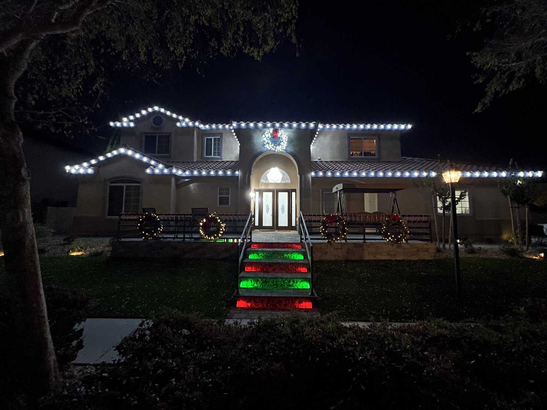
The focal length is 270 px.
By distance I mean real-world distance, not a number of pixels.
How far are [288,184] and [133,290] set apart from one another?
383 inches

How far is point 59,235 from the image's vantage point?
1463 centimetres

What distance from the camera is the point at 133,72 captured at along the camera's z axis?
715cm

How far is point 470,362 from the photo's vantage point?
297cm

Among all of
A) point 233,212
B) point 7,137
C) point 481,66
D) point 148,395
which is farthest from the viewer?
point 233,212

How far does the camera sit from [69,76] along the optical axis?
258 inches

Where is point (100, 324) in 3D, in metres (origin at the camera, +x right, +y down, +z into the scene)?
(-3.43, 2.37, 5.48)

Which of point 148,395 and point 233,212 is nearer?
point 148,395

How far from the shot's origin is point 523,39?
287 inches

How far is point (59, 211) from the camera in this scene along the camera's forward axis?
50.1 feet

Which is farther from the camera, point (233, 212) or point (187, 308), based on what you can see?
point (233, 212)

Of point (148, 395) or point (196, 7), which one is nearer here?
point (148, 395)

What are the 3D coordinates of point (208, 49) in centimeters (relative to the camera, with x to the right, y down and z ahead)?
(-165, -398, 695)

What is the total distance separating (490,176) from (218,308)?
14733 mm

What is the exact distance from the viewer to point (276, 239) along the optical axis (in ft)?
33.9

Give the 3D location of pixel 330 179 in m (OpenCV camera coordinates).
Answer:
(3.03, -1.35, 14.51)

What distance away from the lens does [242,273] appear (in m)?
7.60

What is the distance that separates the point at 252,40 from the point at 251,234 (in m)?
6.04

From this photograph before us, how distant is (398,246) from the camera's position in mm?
10108

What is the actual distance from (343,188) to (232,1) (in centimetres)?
825

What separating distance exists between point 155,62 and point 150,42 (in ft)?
1.46

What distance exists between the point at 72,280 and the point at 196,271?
345 centimetres

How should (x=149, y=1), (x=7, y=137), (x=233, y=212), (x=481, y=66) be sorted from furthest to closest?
1. (x=233, y=212)
2. (x=481, y=66)
3. (x=149, y=1)
4. (x=7, y=137)
